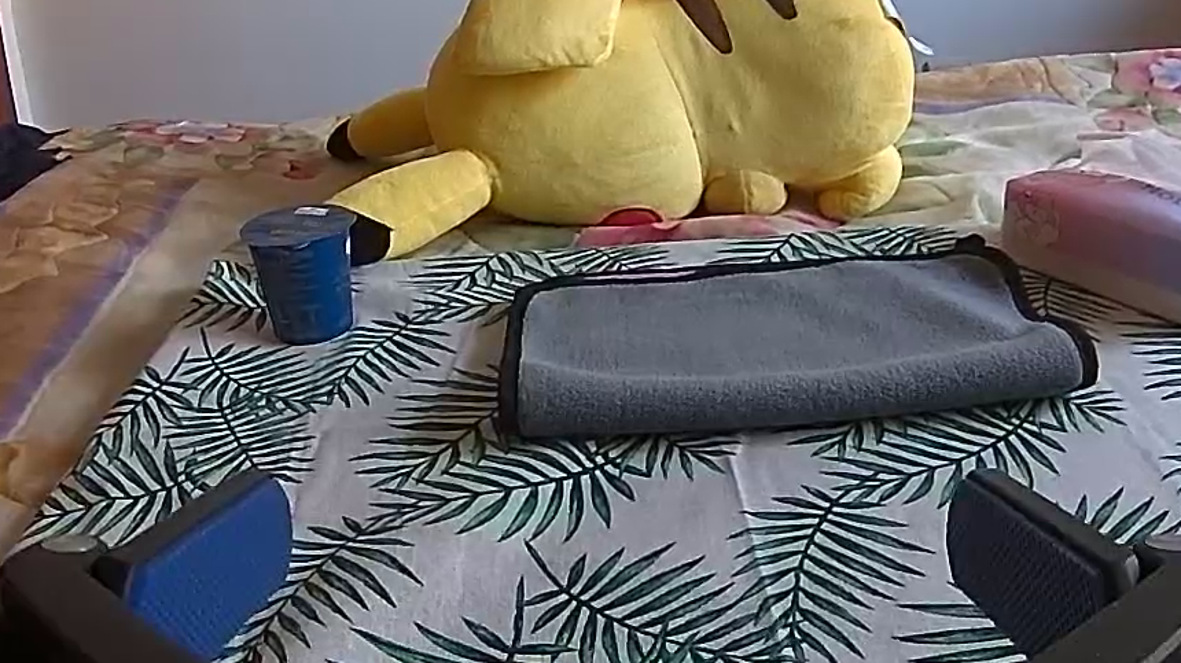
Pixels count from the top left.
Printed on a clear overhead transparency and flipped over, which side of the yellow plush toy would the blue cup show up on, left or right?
Right.
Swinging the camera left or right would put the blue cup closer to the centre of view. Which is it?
Left.
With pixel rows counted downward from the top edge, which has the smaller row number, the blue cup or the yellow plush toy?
The yellow plush toy.
